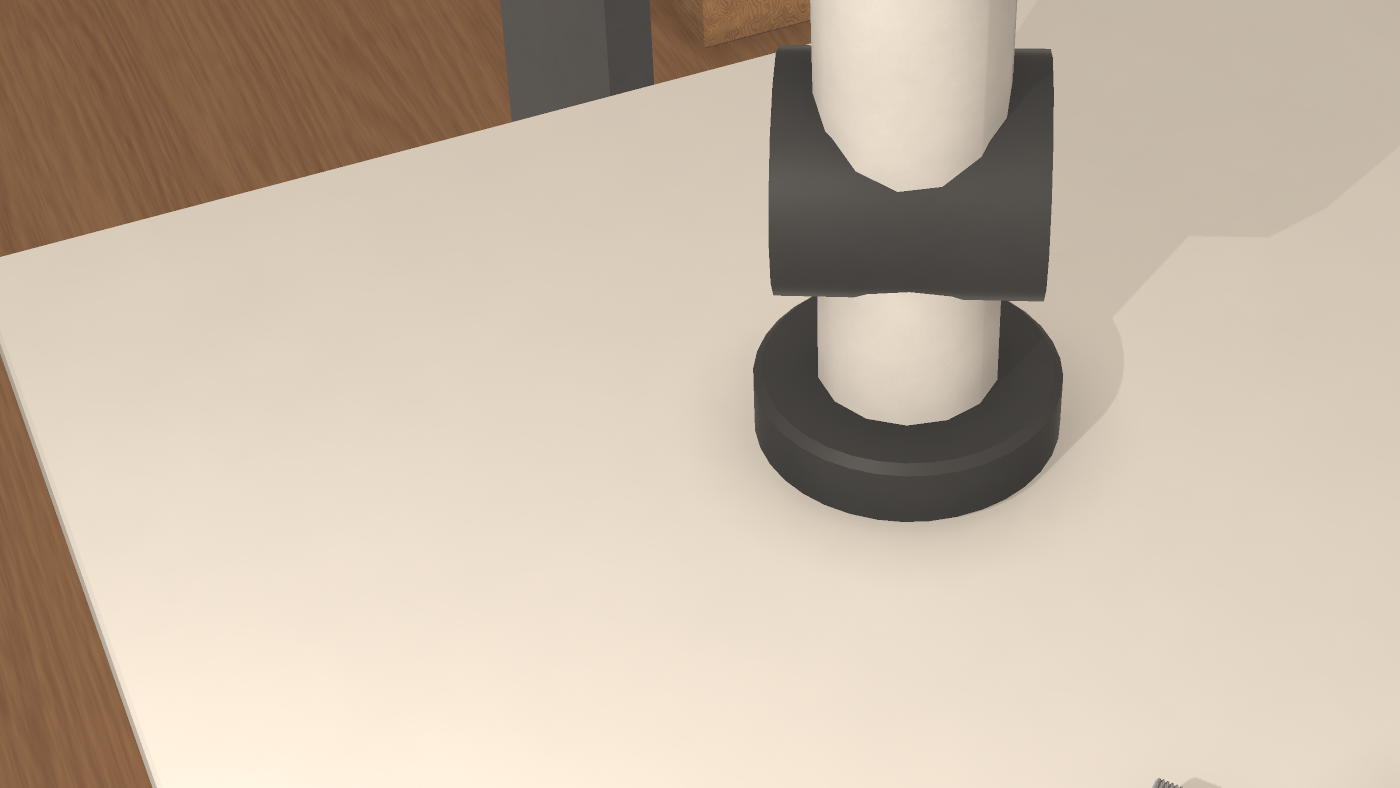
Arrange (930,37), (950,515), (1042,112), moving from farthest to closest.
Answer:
(950,515), (1042,112), (930,37)

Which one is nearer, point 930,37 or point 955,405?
point 930,37

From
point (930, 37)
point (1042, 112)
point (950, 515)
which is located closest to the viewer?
point (930, 37)

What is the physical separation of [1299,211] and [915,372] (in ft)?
0.944

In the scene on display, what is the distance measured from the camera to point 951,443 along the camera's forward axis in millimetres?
1208

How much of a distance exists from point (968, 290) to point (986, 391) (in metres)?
0.083

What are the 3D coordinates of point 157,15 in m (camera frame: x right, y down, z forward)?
(-0.594, -0.414, 3.031)

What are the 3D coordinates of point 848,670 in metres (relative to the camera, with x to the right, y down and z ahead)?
(0.062, 0.115, 1.156)

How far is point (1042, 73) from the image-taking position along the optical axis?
1141mm

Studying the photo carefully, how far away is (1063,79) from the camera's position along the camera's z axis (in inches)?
58.16

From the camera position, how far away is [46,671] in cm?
228.2

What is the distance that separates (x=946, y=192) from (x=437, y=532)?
10.97 inches

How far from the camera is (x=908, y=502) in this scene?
1.209m

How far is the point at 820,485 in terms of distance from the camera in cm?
122.1

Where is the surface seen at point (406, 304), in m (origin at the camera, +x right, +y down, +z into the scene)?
(-0.143, -0.044, 1.351)

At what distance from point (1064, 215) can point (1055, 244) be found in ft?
0.080

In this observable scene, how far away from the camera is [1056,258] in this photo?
4.465 ft

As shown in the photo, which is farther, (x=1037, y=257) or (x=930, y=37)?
(x=1037, y=257)

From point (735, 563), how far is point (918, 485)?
87 mm

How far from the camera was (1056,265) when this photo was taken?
53.41 inches

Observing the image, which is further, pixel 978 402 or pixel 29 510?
pixel 29 510

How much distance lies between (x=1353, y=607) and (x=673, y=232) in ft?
1.310

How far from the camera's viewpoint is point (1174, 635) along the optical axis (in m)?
1.165
